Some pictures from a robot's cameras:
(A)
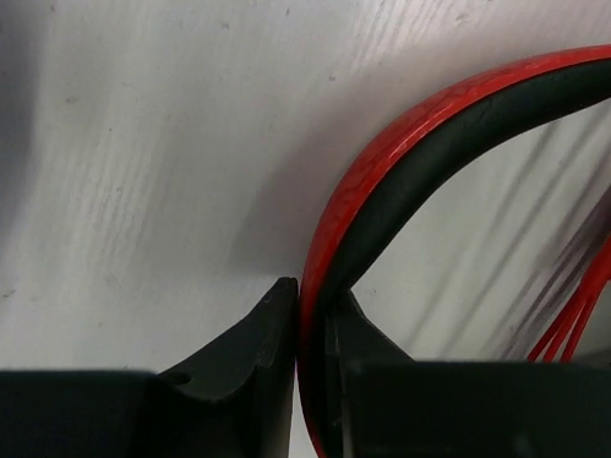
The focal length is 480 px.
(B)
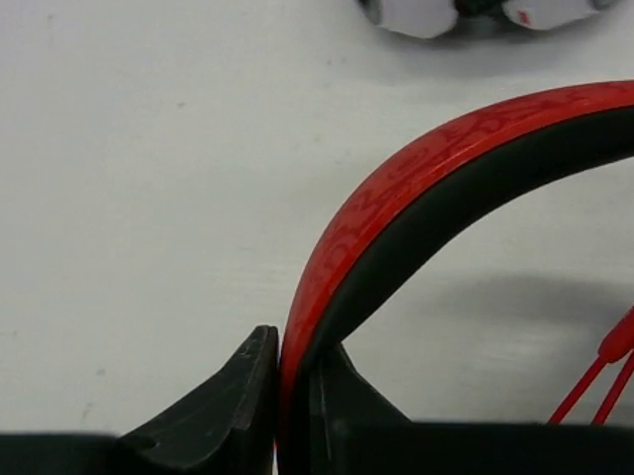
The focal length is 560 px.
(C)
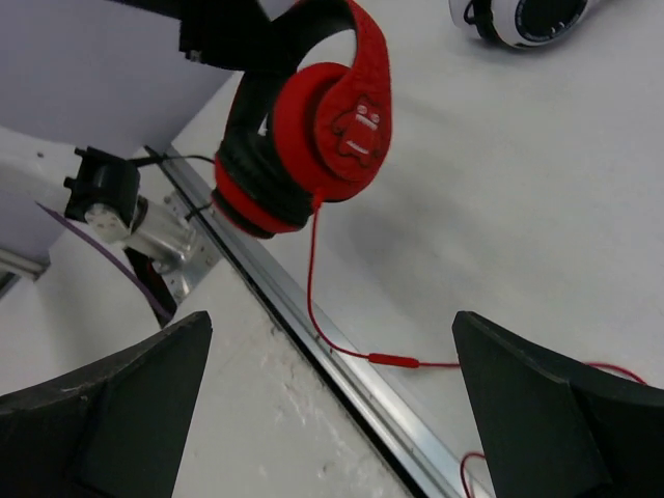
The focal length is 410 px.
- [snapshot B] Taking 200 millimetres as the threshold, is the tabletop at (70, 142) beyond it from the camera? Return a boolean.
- true
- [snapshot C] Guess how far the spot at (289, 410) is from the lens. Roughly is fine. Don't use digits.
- three hundred eighty-five millimetres
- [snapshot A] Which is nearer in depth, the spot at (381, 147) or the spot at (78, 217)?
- the spot at (381, 147)
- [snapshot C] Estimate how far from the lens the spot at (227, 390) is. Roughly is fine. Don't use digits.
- four hundred thirty-one millimetres
